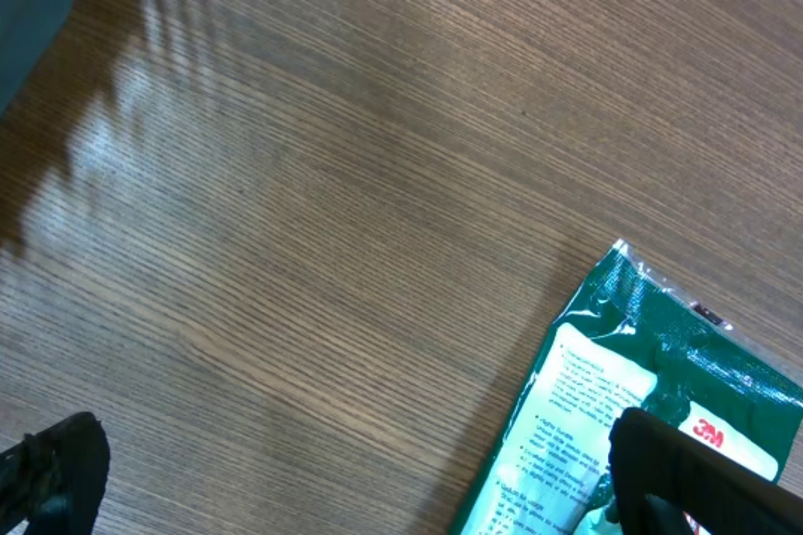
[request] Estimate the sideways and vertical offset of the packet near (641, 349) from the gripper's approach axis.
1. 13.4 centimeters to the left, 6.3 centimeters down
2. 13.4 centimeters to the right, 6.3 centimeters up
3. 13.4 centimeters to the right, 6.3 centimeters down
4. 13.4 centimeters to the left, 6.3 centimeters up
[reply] 3
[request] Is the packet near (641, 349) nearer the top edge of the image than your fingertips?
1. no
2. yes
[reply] 2
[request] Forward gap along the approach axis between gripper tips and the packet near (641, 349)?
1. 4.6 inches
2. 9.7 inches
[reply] 1
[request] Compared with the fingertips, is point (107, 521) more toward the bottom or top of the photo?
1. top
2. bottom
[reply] 2
